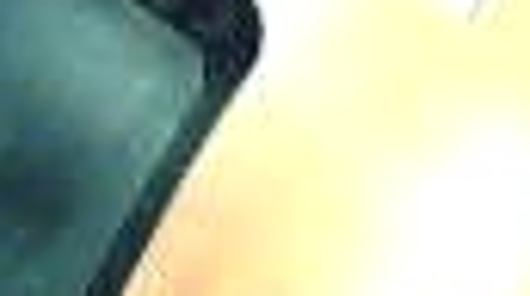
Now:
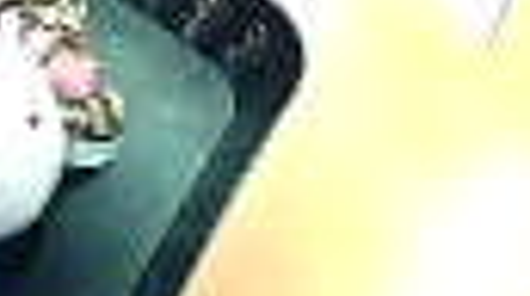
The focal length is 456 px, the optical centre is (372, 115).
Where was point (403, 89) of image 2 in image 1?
[379, 62]
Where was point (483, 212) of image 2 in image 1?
[457, 188]
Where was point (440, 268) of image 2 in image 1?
[411, 241]
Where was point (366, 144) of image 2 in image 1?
[339, 117]
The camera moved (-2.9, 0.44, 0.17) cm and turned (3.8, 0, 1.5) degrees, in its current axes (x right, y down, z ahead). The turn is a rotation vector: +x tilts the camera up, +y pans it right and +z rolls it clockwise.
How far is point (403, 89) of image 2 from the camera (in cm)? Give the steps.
In image 1: (379, 62)
Lens distortion: small
Without the rotation = (379, 62) rotated by (-3.8, 0, -1.5) degrees = (378, 92)
Shift in x = 378 − 403 = -25 px
Pixels from centre = 378 − 372 = 6 px
Depth = (focal length × move right − pixels from centre × move ahead) / shift = (456 × (-2.9) − 6 × 0.17) / (-25) = (-1322.4 − 1.02) / (-25) = -1323.42 / (-25) = 52.9 cm
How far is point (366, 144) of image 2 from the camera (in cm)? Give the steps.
In image 1: (339, 117)
Lens distortion: small
Without the rotation = (339, 117) rotated by (-3.8, 0, -1.5) degrees = (339, 148)
Shift in x = 339 − 366 = -27 px
Pixels from centre = 339 − 372 = -33 px
Depth = (focal length × move right − pixels from centre × move ahead) / shift = (456 × (-2.9) − (-33) × 0.17) / (-27) = (-1322.4 − (-5.61)) / (-27) = -1316.79 / (-27) = 48.8 cm
